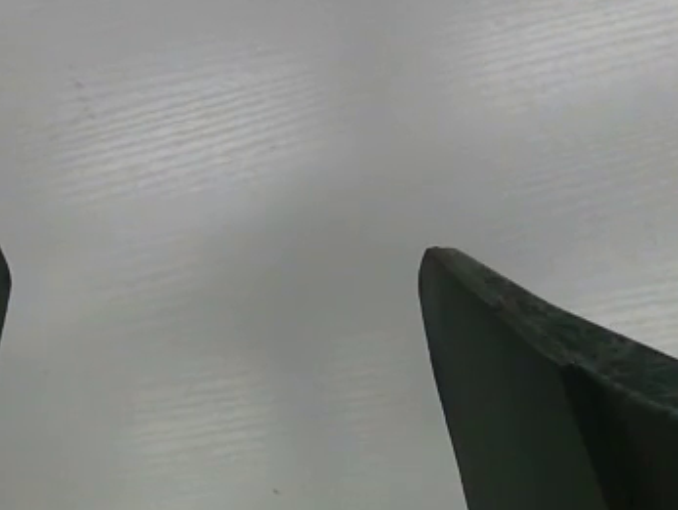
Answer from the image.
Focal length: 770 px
| camera-to-point at (399, 81) distance | 31.3 cm |
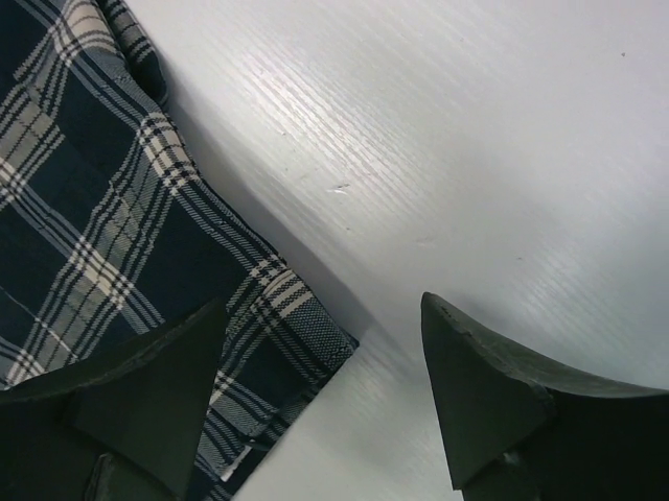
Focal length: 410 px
| camera-to-point at (556, 373) distance | 7.8 cm |
